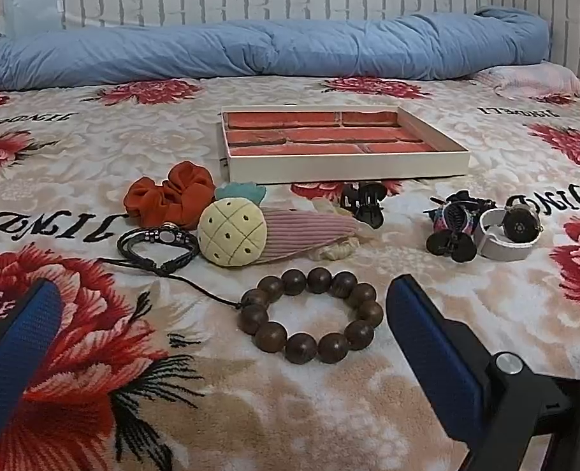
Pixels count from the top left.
Let me know the depth of the orange scrunchie at (168,199). -> Roughly 0.382 m from the viewpoint.
If you stretched a string from the pineapple plush clip at (232,231) straight to the shallow tray at (349,166), how long would it be? -> approx 0.211 m
I need to know which of the shallow tray at (349,166) and the pineapple plush clip at (232,231) is farther from the camera. -> The shallow tray lies farther out.
I want to know how far the colourful clip at (451,224) is from the rolled blue quilt at (259,51). -> Around 0.846 m.
Estimate the distance from the camera to the colourful clip at (451,224). -> 0.336 m or so.
Work out how far the point at (270,61) is from the camera's viewpoint. -> It's 1.002 m away.
